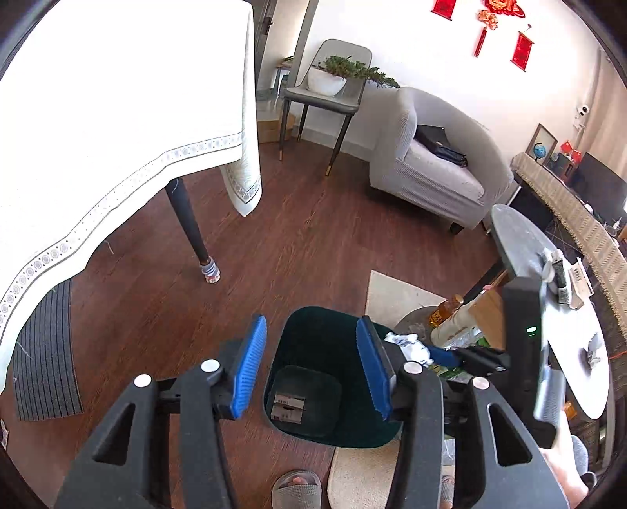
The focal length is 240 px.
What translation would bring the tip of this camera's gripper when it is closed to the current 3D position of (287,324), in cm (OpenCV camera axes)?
(-3.9, 7.4, 26.0)

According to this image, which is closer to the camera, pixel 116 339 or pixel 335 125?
pixel 116 339

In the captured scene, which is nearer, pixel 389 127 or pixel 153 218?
pixel 153 218

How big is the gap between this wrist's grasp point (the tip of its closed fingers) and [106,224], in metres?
0.250

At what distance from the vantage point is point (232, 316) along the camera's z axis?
64.9cm

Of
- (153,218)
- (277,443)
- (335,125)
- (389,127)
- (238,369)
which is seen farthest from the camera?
(335,125)

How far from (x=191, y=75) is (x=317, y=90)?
3.800 ft

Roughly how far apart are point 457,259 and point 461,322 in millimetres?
760

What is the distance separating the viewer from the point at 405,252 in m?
1.029

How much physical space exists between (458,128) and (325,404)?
1.613 meters

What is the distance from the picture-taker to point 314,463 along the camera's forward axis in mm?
425

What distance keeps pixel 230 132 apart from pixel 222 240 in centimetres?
55.3

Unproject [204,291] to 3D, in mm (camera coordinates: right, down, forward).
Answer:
(-326, 96, 679)

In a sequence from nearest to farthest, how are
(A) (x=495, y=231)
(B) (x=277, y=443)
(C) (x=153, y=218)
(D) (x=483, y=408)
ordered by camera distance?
(D) (x=483, y=408)
(A) (x=495, y=231)
(B) (x=277, y=443)
(C) (x=153, y=218)

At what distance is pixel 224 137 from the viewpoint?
1.061 ft

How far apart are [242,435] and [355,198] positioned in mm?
1152

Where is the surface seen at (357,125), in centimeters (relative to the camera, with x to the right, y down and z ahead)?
(32.5, -93.9, 147.5)

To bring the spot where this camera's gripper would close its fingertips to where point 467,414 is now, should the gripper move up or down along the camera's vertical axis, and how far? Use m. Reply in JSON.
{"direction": "down", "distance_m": 0.017}

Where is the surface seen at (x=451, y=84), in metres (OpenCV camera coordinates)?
(0.927, -1.159, 1.069)

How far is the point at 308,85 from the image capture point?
1.118 meters

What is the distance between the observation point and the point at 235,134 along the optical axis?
1.104 feet

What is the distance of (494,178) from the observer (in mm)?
922

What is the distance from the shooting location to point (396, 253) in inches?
39.71

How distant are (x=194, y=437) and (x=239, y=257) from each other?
785mm

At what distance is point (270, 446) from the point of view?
438 millimetres

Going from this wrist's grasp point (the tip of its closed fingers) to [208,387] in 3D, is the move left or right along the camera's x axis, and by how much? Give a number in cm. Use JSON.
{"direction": "left", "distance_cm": 3.5}
